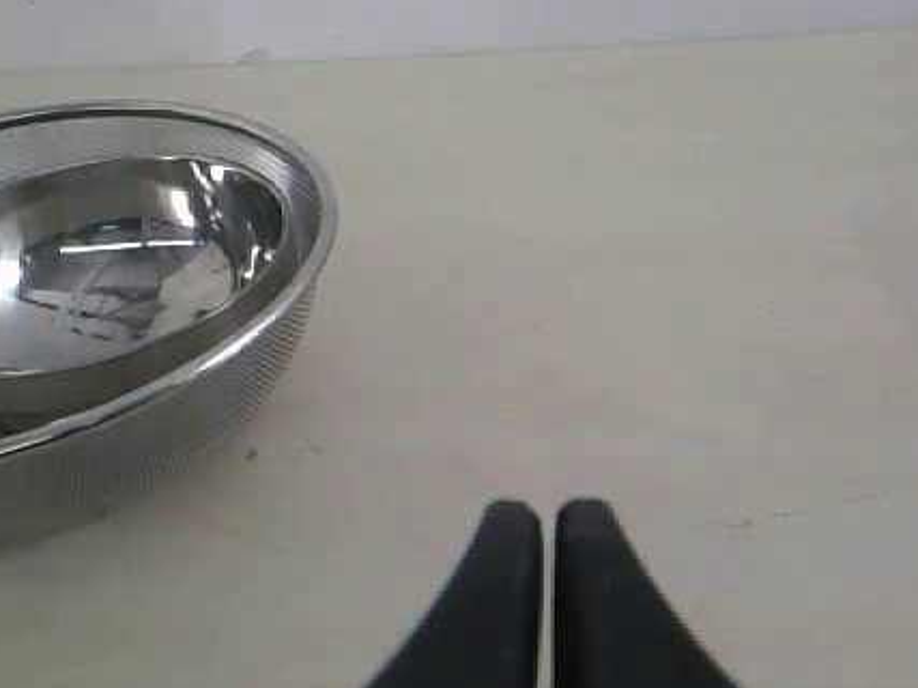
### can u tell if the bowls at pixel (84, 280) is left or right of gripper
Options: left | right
left

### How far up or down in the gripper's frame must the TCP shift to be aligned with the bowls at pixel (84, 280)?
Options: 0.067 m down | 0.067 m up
0.067 m down

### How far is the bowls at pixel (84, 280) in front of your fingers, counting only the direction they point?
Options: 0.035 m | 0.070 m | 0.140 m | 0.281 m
0.281 m

